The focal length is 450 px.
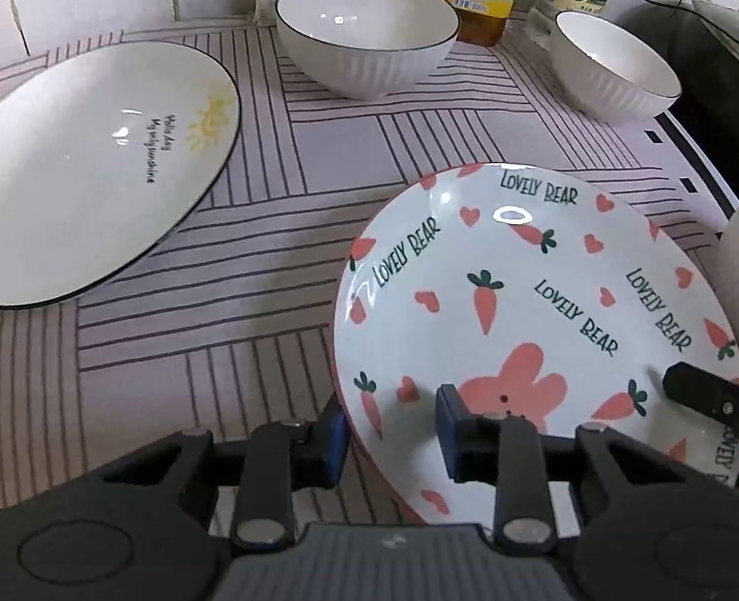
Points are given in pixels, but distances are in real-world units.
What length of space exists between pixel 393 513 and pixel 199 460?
0.106 m

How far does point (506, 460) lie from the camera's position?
3.20 inches

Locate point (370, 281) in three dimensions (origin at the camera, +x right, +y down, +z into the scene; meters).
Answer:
(0.000, -0.008, 0.182)

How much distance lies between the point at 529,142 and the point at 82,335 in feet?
0.975

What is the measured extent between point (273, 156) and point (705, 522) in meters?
0.257

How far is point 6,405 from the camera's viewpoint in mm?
159

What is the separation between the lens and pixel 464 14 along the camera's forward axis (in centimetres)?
32.5

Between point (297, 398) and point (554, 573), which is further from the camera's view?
point (297, 398)

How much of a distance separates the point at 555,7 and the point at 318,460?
427mm

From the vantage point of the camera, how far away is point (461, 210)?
0.213m

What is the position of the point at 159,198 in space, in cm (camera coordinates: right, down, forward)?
(-11.2, -5.4, 22.1)

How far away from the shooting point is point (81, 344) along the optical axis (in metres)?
0.180

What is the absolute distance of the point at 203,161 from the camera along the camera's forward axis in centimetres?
21.7

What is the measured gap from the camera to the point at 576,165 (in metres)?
0.286

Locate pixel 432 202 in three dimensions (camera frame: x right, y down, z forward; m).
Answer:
(0.029, -0.045, 0.206)

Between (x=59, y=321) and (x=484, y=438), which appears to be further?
(x=59, y=321)

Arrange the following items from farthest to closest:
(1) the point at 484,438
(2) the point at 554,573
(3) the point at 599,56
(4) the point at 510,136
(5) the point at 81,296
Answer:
(3) the point at 599,56 > (4) the point at 510,136 > (5) the point at 81,296 > (1) the point at 484,438 > (2) the point at 554,573

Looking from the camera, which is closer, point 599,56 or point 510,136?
point 510,136

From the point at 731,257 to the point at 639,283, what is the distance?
0.085 metres

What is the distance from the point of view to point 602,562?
1.94 inches

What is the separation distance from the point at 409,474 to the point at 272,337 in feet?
0.294

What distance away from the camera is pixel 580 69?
0.928ft

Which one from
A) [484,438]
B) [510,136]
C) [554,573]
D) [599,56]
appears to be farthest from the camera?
[599,56]
